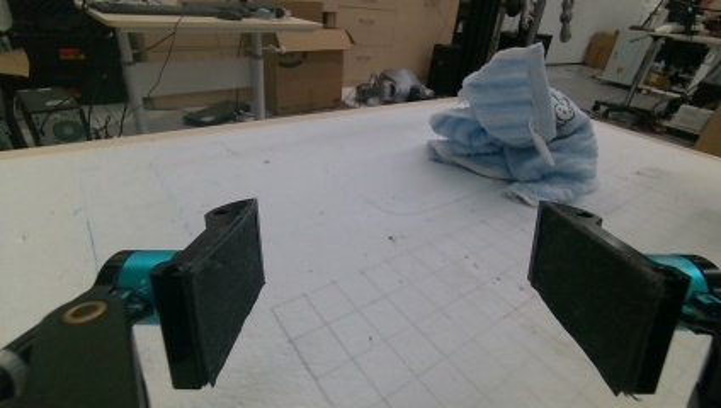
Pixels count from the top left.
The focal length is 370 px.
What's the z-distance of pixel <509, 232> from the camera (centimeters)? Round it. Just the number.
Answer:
28
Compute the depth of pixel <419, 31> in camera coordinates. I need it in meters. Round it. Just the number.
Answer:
2.96
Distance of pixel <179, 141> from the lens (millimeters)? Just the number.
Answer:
372
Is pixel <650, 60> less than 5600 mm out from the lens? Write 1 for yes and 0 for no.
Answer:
1
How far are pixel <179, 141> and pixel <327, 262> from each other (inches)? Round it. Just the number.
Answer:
9
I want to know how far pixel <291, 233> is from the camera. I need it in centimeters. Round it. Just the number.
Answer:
26
